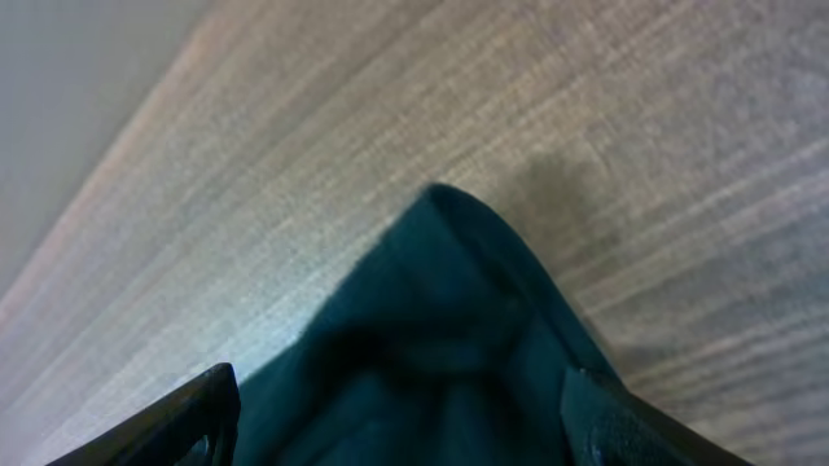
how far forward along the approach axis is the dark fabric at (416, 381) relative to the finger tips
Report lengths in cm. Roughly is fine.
2
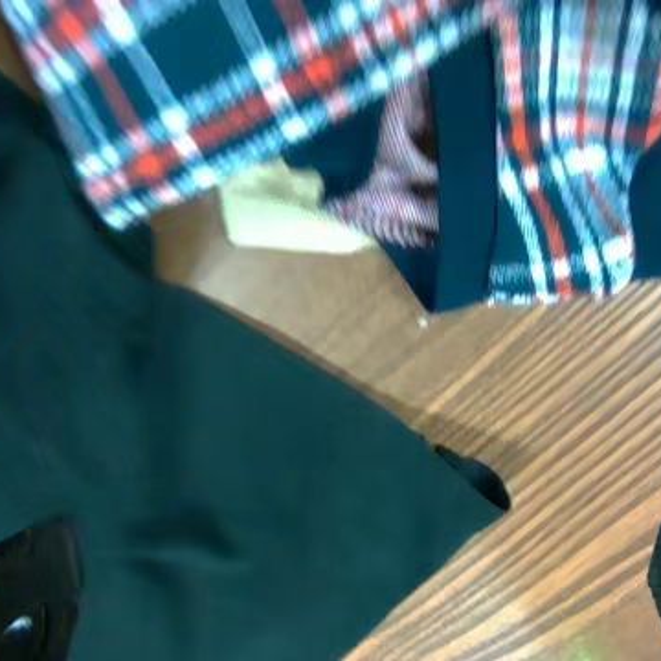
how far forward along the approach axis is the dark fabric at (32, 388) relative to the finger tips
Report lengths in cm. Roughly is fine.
11
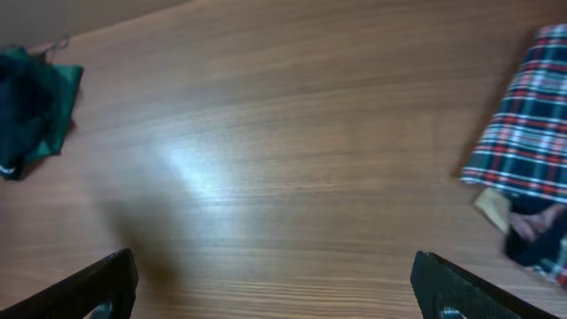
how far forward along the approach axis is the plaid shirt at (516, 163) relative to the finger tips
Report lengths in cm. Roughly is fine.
22
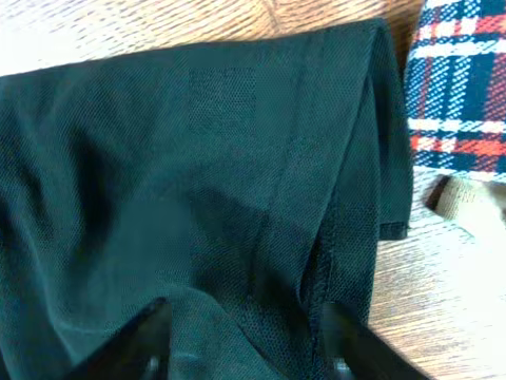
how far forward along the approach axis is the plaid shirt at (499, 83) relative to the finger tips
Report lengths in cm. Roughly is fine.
3
